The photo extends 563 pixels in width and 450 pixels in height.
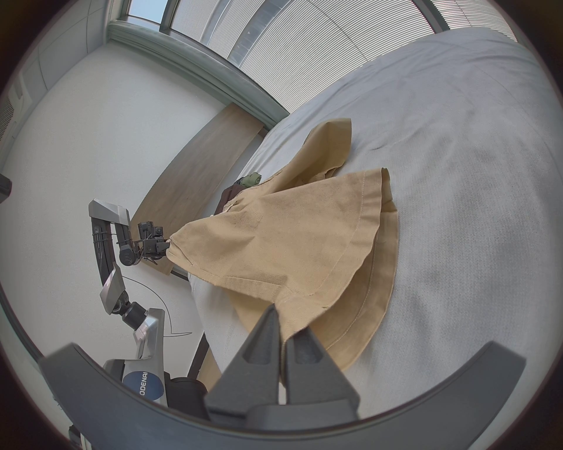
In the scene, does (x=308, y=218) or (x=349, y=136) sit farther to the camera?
(x=349, y=136)

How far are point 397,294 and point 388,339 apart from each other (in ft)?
0.123

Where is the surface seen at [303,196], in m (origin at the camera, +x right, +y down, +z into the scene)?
(0.029, -0.038, 0.195)

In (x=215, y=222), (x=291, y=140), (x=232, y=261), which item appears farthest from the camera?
(x=291, y=140)

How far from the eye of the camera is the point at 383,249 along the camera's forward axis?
0.126 meters

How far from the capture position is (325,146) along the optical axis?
0.239m

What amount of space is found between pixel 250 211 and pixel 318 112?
22.61 inches

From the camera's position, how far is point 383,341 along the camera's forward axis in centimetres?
8.8

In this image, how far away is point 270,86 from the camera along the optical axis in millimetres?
1007

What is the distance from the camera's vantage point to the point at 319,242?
155 mm

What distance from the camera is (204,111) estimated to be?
1.062 m

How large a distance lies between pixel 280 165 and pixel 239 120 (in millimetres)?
1065

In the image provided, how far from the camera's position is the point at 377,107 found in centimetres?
24.4

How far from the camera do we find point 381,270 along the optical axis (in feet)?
0.387

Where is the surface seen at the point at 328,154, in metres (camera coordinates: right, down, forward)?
(0.084, -0.125, 0.246)

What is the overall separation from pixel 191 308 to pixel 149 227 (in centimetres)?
91.7

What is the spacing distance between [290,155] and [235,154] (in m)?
0.834

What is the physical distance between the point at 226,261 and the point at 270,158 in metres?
0.591

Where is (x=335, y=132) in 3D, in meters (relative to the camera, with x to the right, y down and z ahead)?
(0.091, -0.158, 0.225)

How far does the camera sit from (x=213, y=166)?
1.044 meters

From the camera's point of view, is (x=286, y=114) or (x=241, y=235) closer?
(x=241, y=235)

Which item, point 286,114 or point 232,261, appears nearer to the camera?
point 232,261

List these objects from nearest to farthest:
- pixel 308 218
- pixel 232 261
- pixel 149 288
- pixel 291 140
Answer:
pixel 308 218 < pixel 232 261 < pixel 291 140 < pixel 149 288
